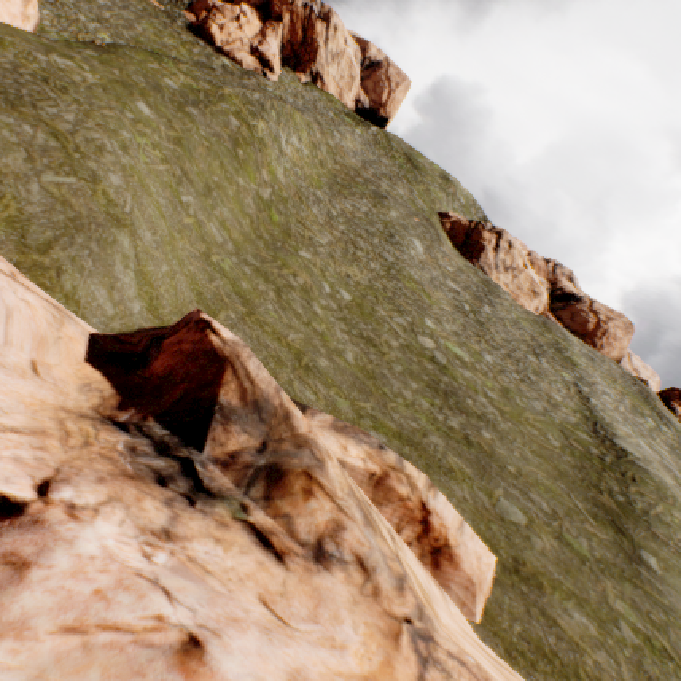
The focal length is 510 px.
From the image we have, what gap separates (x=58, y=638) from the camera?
4.42 m

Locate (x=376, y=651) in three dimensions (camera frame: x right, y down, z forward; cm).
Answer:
(44, 413, 708)

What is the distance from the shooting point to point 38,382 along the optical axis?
911cm

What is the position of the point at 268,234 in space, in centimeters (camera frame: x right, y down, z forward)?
(-425, -615, 2879)

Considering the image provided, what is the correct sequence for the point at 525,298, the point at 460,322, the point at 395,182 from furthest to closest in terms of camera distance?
the point at 395,182 > the point at 525,298 > the point at 460,322

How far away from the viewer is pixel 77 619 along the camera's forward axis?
15.3 feet

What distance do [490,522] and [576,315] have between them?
1820 inches

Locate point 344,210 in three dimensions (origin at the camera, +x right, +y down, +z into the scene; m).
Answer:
(0.19, -10.84, 41.96)

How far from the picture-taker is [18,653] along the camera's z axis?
4193 millimetres

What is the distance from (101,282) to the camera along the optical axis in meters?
13.7

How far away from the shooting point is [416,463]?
19230mm

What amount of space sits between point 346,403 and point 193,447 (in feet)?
36.2

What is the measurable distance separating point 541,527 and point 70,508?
17.8 metres

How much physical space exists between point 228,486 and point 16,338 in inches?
195

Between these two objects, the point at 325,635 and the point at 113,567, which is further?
the point at 325,635

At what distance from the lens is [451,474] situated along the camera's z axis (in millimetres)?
19849

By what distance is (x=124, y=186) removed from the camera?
56.0 ft

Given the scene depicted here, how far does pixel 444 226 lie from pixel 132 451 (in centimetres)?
5788

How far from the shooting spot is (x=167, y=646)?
4.64 m

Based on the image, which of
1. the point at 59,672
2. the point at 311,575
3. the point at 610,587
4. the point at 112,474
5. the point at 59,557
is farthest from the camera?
the point at 610,587

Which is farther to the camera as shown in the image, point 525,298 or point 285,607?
point 525,298

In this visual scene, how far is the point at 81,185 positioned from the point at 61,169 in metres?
0.81

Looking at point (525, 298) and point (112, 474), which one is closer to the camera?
point (112, 474)
